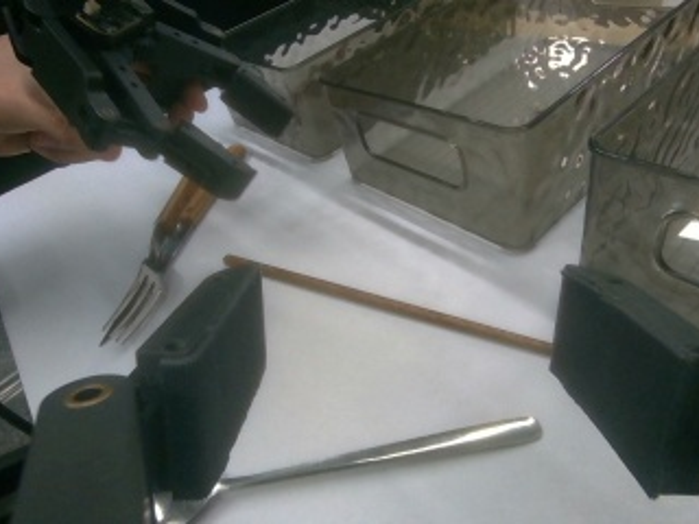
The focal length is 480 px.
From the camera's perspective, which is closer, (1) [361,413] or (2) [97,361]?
(1) [361,413]

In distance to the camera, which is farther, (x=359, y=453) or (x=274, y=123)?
(x=274, y=123)

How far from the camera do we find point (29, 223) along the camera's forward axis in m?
0.424

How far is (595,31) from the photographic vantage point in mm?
403

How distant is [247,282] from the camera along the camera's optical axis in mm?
89

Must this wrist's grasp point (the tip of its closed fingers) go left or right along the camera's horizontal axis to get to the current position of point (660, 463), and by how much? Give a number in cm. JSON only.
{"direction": "right", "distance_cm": 3.5}

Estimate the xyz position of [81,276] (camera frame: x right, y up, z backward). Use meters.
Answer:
(-0.191, -0.010, -0.345)

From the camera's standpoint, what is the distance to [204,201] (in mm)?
365

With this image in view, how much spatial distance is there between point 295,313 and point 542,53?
332mm

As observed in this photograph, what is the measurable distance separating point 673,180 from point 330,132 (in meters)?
0.256

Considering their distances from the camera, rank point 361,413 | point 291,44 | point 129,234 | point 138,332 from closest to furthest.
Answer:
point 361,413
point 138,332
point 129,234
point 291,44

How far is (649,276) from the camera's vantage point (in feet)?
0.628

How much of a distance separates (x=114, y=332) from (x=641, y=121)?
0.984ft

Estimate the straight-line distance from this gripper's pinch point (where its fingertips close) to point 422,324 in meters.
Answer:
0.130

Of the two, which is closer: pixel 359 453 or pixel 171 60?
pixel 359 453

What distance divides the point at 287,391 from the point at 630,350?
17.7cm

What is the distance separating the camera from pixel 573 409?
18.7 centimetres

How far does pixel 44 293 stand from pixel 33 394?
0.311 feet

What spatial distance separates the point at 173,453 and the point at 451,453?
0.466ft

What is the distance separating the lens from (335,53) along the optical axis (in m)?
0.342

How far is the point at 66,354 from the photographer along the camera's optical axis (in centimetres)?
28.8

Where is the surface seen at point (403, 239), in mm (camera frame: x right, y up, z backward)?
(33, 14, -287)

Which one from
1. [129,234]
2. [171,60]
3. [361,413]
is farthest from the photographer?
[129,234]

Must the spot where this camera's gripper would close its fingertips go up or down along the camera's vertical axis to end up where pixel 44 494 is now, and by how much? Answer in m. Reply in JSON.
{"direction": "down", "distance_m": 0.017}

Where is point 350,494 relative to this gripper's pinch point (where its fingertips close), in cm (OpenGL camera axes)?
(-1.2, -8.5, -7.4)

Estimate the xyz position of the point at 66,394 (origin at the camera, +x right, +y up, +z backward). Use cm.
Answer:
(-3.8, -1.8, -6.5)

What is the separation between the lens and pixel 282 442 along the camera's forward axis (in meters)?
0.210
